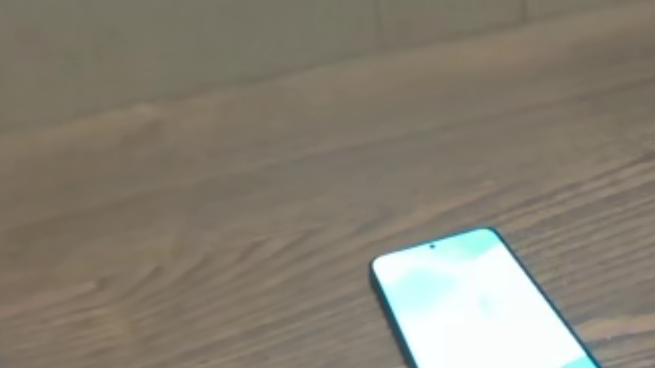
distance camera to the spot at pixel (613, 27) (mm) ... 595
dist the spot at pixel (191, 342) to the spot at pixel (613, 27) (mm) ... 477
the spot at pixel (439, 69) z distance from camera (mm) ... 572
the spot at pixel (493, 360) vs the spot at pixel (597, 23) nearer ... spot at pixel (493, 360)
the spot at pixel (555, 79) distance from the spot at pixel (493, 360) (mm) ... 303
